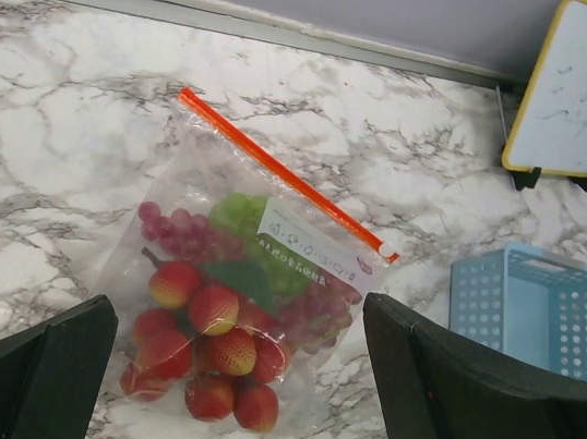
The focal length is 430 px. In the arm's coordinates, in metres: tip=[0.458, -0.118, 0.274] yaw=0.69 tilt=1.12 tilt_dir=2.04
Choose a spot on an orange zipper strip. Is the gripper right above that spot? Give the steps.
Orange zipper strip: pixel (186, 97)
Going straight down, the gripper lands at: (144, 320)
Gap right in the picture ≈ 0.030 m
Gap up in the picture ≈ 0.198 m
Picture right, in the arm's axes = (cos(yaw), sin(yaw)) = (cos(0.69), sin(0.69)) = (0.771, 0.637)
Picture up, in the arm's axes = (-sin(yaw), cos(yaw)) = (-0.637, 0.771)
Move = gap right * picture right + gap up * picture up = 0.030 * (0.771, 0.637) + 0.198 * (-0.637, 0.771) = (-0.103, 0.172) m
New position = tip + move = (0.458, -0.118) + (-0.103, 0.172) = (0.355, 0.054) m
Length of the move = sqrt((-0.103)^2 + 0.172^2) = 0.200 m
Lined up (within 0.02 m)? 0.200 >= 0.02, so no
